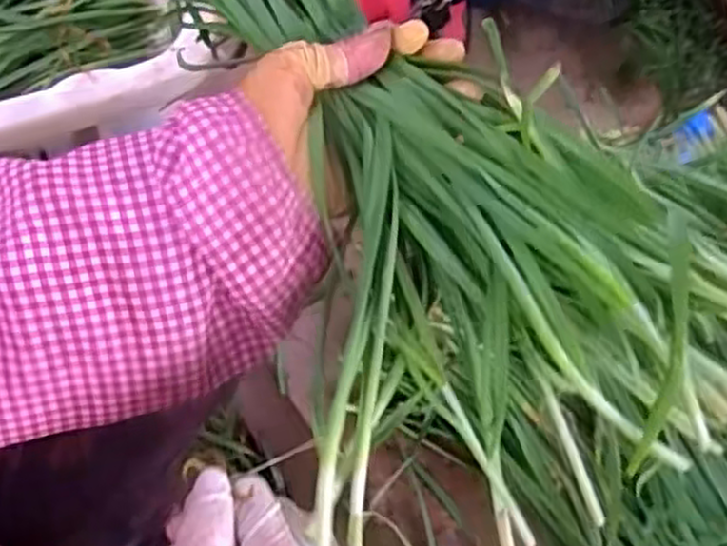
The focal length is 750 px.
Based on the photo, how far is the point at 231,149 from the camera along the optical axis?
1.035ft

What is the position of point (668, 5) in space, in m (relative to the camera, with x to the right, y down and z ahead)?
(0.439, -0.389, 1.163)

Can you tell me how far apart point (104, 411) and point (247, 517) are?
99 mm

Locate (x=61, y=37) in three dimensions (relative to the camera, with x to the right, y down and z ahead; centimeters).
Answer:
(-20.7, -16.1, 50.3)

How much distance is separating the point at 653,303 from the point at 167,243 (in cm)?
20.6

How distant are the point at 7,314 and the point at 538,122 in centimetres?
24.7

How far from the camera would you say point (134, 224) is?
314 mm

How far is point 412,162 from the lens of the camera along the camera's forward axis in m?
0.347

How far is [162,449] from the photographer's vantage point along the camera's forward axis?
394mm

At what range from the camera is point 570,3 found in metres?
1.116

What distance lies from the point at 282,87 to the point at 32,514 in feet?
0.843

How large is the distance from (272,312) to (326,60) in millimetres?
120

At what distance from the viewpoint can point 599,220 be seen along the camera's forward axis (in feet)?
1.098

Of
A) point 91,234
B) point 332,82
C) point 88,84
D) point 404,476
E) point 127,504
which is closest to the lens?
point 91,234

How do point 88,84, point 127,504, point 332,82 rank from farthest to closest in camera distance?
point 88,84 > point 127,504 > point 332,82

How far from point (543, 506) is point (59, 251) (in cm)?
36.6

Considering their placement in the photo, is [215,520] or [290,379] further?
[290,379]

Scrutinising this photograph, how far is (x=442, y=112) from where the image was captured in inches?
14.14

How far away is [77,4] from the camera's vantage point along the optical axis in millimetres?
529

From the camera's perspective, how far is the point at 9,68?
489 mm

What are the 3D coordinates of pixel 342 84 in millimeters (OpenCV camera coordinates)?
(-11, -89, 362)

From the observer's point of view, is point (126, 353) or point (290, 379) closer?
point (126, 353)

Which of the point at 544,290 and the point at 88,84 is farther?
the point at 88,84
